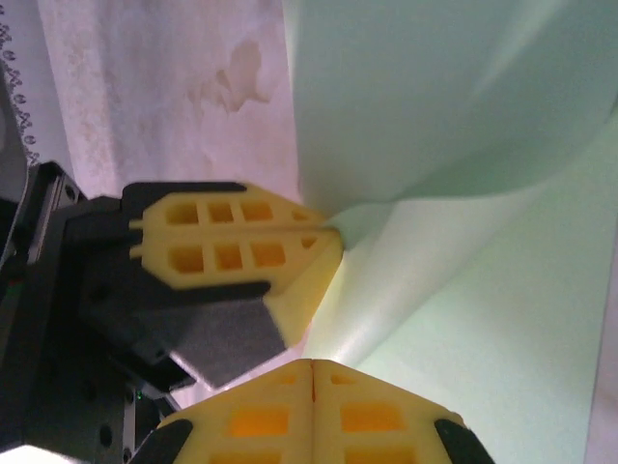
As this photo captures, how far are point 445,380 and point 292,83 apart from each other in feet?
0.374

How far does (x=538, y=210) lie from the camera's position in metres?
0.085

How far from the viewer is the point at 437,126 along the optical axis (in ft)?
0.325

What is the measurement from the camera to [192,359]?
114 millimetres

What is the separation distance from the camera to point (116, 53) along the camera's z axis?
29.3 cm

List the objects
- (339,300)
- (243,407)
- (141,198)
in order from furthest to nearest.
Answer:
(339,300)
(141,198)
(243,407)

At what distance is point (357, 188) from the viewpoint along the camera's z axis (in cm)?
12.6

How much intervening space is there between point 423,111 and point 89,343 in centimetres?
11.1

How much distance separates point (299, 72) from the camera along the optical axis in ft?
0.446

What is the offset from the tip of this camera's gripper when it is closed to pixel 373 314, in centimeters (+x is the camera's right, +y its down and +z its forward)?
(2.1, -0.9, 3.6)

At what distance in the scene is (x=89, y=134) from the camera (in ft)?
1.436

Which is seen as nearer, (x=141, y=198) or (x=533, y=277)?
(x=533, y=277)

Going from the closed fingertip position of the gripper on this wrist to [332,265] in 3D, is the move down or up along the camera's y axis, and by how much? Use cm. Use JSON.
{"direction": "up", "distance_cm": 2.5}

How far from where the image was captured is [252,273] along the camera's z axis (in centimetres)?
10.9

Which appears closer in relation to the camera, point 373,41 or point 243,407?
point 243,407

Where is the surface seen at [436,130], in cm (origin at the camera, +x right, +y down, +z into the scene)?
(3.4, -2.8, 10.0)

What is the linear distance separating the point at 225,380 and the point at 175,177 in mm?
162

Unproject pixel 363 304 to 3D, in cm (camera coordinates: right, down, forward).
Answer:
(1.9, 2.4, 13.2)

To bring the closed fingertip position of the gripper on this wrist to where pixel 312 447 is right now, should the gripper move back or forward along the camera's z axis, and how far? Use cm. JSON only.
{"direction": "back", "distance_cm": 3.5}

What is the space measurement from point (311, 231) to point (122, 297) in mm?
59

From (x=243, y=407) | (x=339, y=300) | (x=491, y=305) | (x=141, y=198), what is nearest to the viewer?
(x=243, y=407)

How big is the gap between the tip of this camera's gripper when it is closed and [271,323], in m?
0.025

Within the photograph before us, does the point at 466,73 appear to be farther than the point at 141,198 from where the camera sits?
No

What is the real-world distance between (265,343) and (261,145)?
0.283ft

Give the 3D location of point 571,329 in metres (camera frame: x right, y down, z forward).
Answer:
(0.059, 0.021, 0.085)

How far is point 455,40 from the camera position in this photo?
91mm

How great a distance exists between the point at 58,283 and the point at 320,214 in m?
0.080
